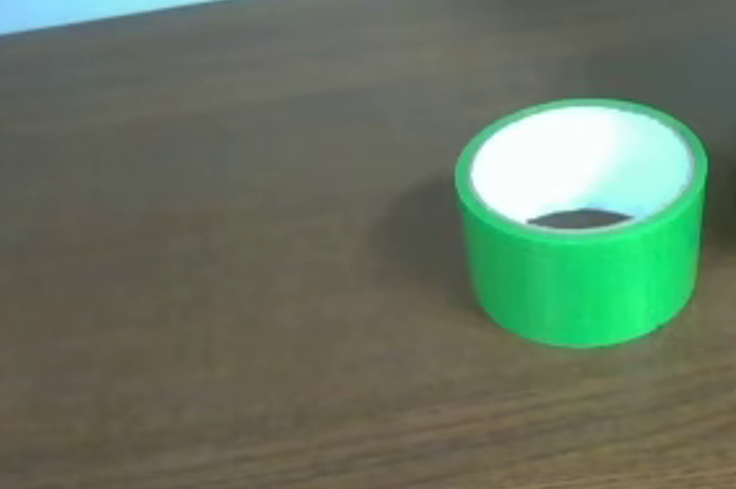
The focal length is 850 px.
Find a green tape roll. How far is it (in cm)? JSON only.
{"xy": [583, 154], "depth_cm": 34.3}
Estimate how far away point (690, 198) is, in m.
0.283
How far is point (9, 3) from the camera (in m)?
0.562
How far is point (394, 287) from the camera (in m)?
0.344
